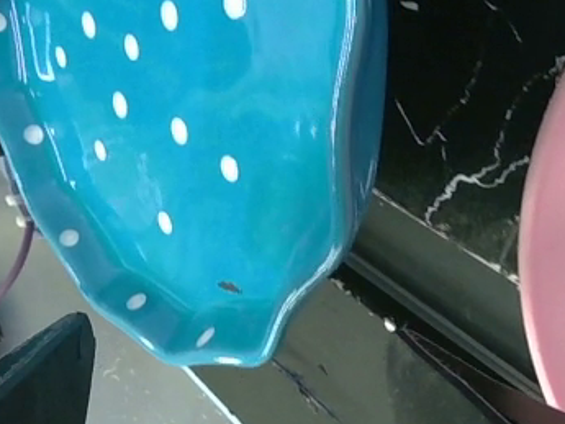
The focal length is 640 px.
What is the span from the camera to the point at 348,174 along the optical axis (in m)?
0.128

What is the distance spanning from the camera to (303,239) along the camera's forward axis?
0.162 meters

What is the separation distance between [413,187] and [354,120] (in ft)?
0.326

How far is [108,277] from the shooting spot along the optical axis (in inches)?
9.46

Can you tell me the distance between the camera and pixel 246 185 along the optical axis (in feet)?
0.585

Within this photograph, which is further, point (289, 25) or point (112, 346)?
point (112, 346)

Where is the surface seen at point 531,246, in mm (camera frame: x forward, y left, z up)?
(162, -61, -9)

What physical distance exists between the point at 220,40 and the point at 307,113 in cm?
3.5

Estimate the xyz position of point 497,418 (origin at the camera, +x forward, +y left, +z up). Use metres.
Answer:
(0.089, -0.030, -0.029)

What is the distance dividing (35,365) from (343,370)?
17.5cm

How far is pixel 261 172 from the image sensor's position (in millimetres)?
172

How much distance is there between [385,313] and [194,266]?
0.259ft

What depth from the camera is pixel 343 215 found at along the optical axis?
0.133m

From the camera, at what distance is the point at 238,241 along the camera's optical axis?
0.616 feet

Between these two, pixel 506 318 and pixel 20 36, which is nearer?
pixel 506 318

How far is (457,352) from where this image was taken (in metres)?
0.227

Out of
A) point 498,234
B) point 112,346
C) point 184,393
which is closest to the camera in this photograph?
point 498,234

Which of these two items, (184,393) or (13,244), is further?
(13,244)

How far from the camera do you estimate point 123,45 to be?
20.2 centimetres

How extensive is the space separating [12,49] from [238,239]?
13.3 centimetres

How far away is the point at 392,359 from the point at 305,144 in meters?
0.054

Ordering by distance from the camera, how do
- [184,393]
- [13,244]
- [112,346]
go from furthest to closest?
[13,244] → [112,346] → [184,393]

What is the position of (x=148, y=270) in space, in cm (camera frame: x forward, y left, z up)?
(23.3, 5.0, -2.2)
